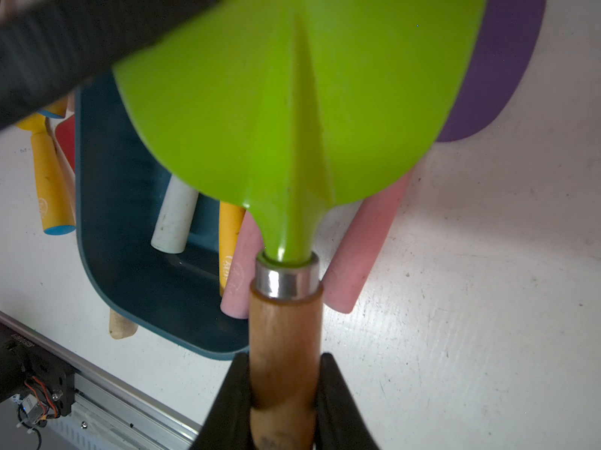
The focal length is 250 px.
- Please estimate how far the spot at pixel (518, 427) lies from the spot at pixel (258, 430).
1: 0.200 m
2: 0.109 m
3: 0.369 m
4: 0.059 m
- 1: 0.200 m
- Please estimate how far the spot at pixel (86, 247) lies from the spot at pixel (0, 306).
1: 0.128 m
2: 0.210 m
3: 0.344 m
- 3: 0.344 m
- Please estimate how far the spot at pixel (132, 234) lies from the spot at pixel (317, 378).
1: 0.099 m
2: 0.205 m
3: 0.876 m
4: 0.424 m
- 2: 0.205 m
